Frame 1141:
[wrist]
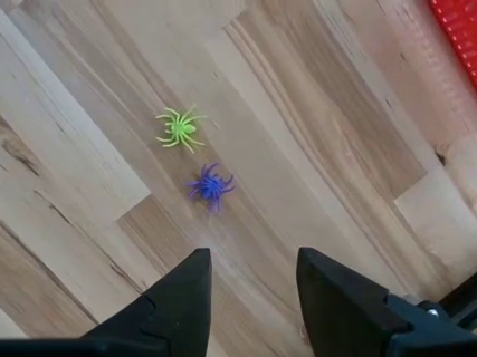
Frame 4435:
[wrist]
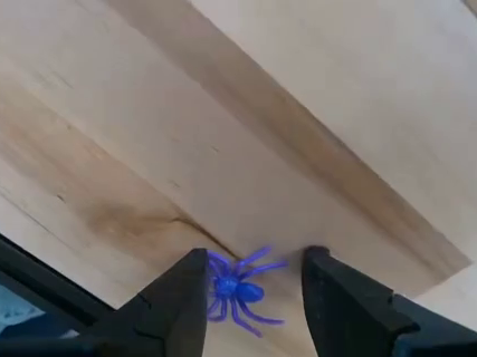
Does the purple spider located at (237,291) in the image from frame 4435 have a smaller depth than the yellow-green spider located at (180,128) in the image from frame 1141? yes
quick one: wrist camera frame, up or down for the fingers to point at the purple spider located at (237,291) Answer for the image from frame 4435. down
